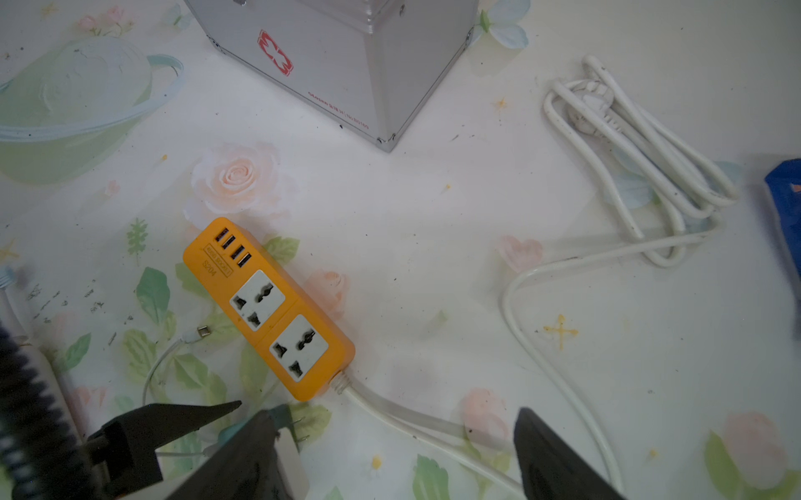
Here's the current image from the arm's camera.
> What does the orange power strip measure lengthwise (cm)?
about 16 centimeters
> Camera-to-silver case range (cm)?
about 19 centimeters
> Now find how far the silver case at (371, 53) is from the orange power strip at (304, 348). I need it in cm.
about 20 centimeters
